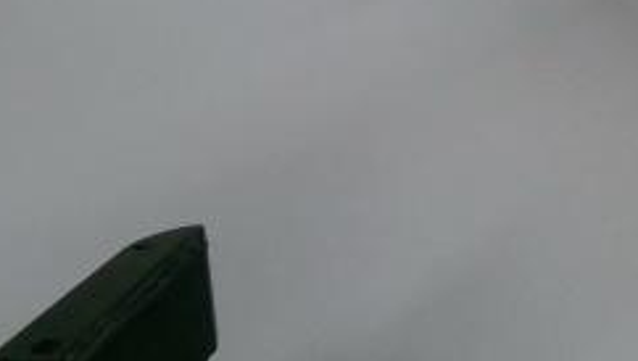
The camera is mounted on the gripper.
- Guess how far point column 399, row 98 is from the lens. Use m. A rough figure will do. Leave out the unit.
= 0.23
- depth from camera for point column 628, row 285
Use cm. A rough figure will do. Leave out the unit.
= 17
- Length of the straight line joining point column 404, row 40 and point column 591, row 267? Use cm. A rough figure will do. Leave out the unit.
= 13
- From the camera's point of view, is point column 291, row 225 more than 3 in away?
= yes
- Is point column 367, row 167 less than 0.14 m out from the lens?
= no
